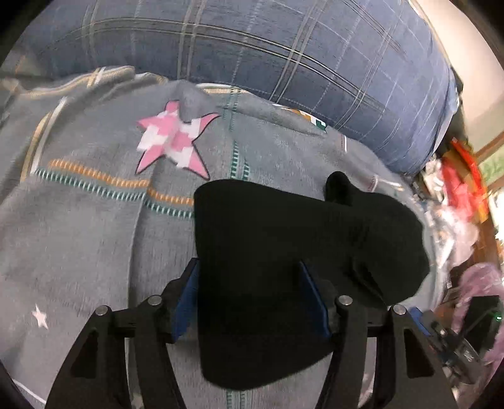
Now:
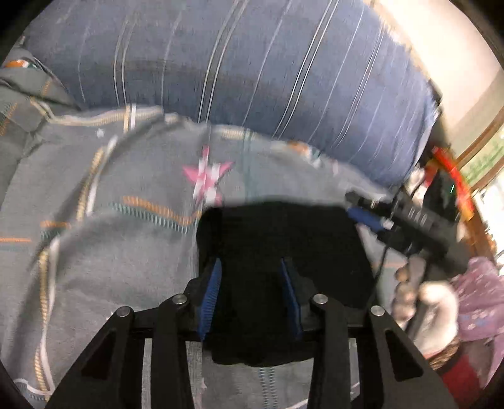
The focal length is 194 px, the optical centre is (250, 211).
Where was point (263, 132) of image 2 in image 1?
[257, 93]
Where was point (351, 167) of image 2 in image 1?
[361, 147]
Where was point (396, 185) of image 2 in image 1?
[410, 174]
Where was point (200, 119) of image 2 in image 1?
[179, 78]
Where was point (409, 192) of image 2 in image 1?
[426, 183]
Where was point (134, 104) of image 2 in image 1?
[103, 67]
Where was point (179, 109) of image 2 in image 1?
[154, 70]
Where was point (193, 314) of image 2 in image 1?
on the gripper
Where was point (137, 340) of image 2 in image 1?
on the gripper
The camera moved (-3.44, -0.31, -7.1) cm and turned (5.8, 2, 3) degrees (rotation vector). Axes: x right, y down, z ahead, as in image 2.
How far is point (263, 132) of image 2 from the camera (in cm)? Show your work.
Match in image 1: (257, 93)
Lens distortion: too large to triangulate
Depth ≈ 36.0 cm
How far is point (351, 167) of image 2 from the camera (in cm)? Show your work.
Match in image 1: (361, 147)
Lens distortion: too large to triangulate
Depth ≈ 47.5 cm
